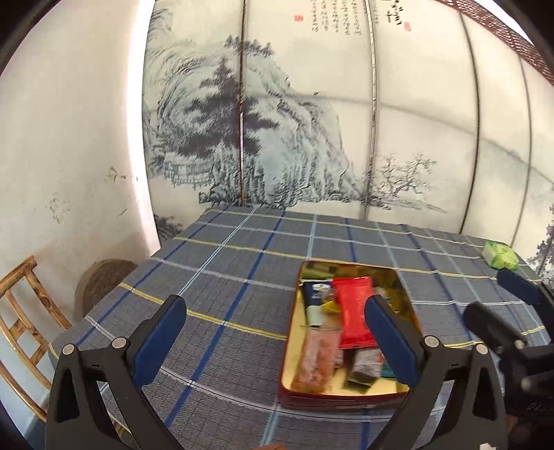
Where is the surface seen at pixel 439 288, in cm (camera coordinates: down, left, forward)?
(11.4, -35.3, 35.1)

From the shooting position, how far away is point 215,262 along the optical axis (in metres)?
0.442

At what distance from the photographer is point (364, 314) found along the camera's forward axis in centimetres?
10.5

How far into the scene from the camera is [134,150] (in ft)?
2.633

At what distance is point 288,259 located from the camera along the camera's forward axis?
46.1 centimetres

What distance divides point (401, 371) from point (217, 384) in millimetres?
222

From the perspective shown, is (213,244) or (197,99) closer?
(213,244)

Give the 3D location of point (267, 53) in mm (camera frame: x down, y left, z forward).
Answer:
(-671, 31, 573)

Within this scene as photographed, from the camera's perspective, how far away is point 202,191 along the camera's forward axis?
34.02 inches

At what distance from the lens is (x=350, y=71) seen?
57.3 centimetres

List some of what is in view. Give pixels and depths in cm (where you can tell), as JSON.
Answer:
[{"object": "woven stool", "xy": [104, 280], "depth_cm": 63.2}, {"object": "wooden chair", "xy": [21, 312]}, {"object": "gold-lined red tin", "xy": [343, 398], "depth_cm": 15.0}, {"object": "green packet", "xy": [500, 255]}, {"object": "red packet", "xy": [355, 318], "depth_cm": 24.8}]

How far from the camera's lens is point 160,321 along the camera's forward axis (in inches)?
3.06

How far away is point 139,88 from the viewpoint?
2.151ft

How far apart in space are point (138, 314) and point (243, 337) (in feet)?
0.603

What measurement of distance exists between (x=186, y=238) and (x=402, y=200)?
2.589ft

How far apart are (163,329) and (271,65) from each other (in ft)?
2.759

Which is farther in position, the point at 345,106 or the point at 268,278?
the point at 345,106

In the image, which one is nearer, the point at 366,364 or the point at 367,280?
the point at 366,364
